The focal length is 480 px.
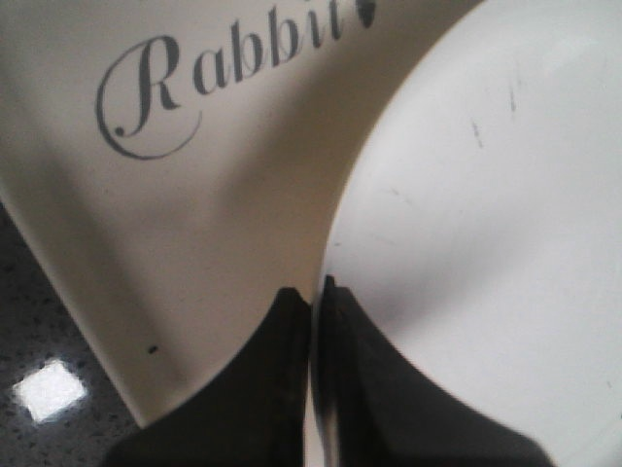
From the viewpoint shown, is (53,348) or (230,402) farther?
(53,348)

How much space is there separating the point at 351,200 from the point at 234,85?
0.050m

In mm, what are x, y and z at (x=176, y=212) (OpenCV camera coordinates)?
(-40, 0, 141)

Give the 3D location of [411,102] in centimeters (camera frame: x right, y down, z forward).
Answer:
(2.9, -3.2, 14.1)

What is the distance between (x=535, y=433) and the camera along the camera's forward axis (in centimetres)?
17.7

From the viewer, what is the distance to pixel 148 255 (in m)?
0.138

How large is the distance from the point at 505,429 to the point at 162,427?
0.147 ft

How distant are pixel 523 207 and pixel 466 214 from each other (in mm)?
23

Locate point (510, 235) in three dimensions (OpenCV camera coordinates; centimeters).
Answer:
(6.7, 0.8, 16.3)

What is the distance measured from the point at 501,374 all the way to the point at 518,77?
0.334ft

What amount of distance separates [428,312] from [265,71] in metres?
0.093

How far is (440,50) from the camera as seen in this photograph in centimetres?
13.9

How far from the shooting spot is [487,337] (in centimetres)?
16.7

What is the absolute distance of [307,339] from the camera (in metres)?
0.110

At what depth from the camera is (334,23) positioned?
154 millimetres

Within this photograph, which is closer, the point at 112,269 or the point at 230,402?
the point at 230,402

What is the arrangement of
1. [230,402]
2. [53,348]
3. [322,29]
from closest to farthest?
[230,402] < [53,348] < [322,29]

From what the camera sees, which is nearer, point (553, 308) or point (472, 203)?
point (472, 203)

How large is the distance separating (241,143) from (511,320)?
0.368 feet

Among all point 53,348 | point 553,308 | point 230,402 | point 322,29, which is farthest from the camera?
point 553,308

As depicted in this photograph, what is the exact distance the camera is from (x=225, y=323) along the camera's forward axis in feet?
0.481

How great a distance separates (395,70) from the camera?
16.1 centimetres

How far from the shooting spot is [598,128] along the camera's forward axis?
0.166 m
